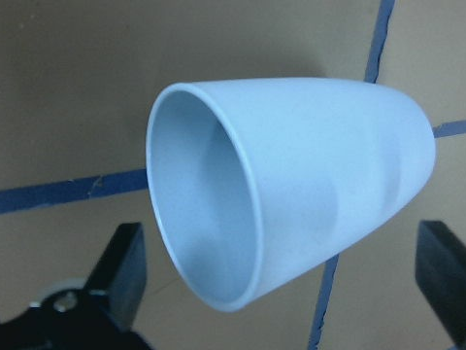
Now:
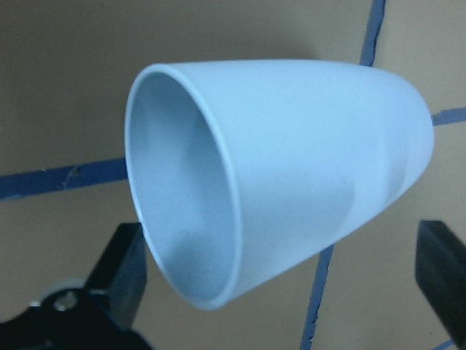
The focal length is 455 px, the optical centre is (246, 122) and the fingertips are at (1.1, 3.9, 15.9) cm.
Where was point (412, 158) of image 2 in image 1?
[414, 170]
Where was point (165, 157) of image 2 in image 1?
[183, 168]
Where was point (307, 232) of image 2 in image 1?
[320, 239]
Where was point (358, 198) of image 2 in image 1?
[364, 208]
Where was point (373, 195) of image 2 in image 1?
[378, 205]
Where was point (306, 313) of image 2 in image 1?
[312, 320]
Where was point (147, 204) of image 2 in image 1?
[166, 212]
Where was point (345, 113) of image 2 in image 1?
[351, 129]
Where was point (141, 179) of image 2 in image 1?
[160, 189]
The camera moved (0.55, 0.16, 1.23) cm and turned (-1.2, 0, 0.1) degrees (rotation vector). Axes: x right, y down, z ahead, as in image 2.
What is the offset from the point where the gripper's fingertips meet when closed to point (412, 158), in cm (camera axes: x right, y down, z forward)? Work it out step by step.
Same point in image 1: (414, 170)
Lens distortion: small
With the camera's turn undone = (414, 170) rotated by (1.2, 0, -0.1) degrees = (414, 160)
Shift in x = 414 - 412 = 2 px, too small to triangulate
Depth ≈ 18.1 cm
Right of the camera = (x - centre x) × depth / focal length = (412 - 246) × 18.1 / 455 = 6.6 cm
Down from the camera = (y - centre y) × depth / focal length = (158 - 122) × 18.1 / 455 = 1.4 cm
From the fingertips = (right, down, depth) - fingertips = (6.6, 1.4, 18.1) - (1.1, 3.9, 15.9) = (5.5, -2.5, 2.2) cm
Between the fingers? no
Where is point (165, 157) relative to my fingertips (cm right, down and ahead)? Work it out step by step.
Same point in image 1: (183, 168)
Lens distortion: small
With the camera's turn undone = (183, 168) rotated by (1.2, 0, -0.1) degrees = (183, 159)
Shift in x = 183 - 165 = 18 px
Pixels from centre = 183 - 246 = -63 px
Depth = (focal length × move right - pixels from centre × move ahead) / shift = (455 × 0.55 - (-63) × 1.23) / 18 = (250.25 - (-77.49)) / 18 = 327.74 / 18 = 18.2 cm
Right of the camera = (x - centre x) × depth / focal length = (165 - 246) × 18.2 / 455 = -3.2 cm
Down from the camera = (y - centre y) × depth / focal length = (157 - 122) × 18.2 / 455 = 1.4 cm
From the fingertips = (right, down, depth) - fingertips = (-3.2, 1.4, 18.2) - (1.1, 3.9, 15.9) = (-4.3, -2.5, 2.3) cm
Between the fingers? no
